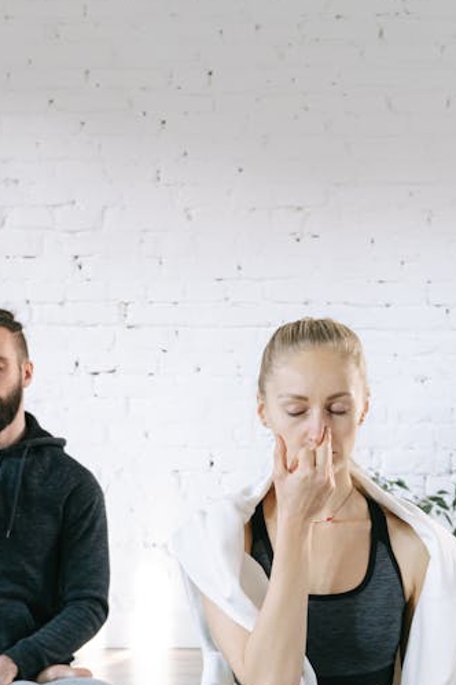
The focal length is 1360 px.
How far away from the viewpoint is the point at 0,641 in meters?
3.07

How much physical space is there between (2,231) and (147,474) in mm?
990

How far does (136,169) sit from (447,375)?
4.25 ft

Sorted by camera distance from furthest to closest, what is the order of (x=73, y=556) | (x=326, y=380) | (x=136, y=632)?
(x=136, y=632) → (x=73, y=556) → (x=326, y=380)

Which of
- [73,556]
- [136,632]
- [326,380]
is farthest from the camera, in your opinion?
[136,632]

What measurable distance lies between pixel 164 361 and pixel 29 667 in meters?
1.84

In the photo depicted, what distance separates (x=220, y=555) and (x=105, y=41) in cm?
318

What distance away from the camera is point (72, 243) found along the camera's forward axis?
15.5 ft

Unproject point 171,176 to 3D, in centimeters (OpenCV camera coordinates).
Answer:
(-20, -58, 475)

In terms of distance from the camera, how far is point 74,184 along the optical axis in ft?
15.6

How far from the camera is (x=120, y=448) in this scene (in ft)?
15.5

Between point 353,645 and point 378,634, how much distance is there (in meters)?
0.04

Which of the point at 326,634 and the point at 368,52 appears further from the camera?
the point at 368,52

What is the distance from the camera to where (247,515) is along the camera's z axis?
6.62 feet

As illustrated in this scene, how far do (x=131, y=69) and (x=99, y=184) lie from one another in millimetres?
421

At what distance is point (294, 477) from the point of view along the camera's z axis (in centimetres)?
176

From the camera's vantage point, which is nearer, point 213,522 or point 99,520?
point 213,522

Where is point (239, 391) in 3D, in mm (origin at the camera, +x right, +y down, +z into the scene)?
(40, 172, 4713)

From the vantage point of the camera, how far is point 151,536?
470cm

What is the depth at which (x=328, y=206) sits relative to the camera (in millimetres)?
4738

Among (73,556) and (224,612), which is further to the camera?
(73,556)

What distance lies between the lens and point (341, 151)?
15.6ft

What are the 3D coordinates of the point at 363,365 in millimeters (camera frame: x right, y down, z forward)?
(197, 34, 1976)
